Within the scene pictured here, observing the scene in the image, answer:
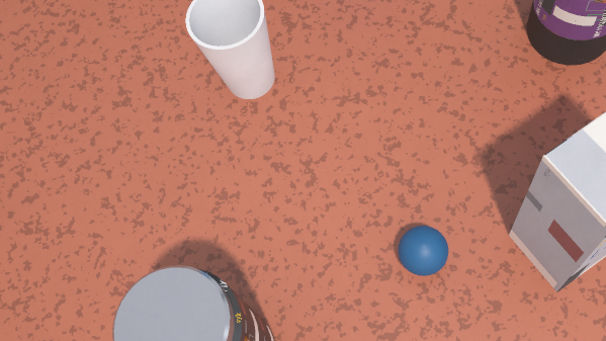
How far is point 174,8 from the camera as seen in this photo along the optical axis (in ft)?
2.265

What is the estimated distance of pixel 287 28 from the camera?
66.1cm

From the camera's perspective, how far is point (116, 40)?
68.5cm

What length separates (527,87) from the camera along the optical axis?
0.599 meters

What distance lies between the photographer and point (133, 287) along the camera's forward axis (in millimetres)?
425

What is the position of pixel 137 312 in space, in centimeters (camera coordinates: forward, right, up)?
(41.9, -10.1, -8.6)

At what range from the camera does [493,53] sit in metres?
0.618

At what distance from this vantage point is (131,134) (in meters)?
0.640

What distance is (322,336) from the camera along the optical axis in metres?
0.540

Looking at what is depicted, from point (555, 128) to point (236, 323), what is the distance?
0.331 m

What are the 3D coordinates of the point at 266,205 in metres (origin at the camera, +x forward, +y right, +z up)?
(0.591, -0.031, -0.031)

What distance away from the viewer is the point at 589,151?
1.313ft

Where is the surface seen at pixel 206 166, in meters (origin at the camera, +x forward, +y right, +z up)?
(0.615, -0.086, 0.004)
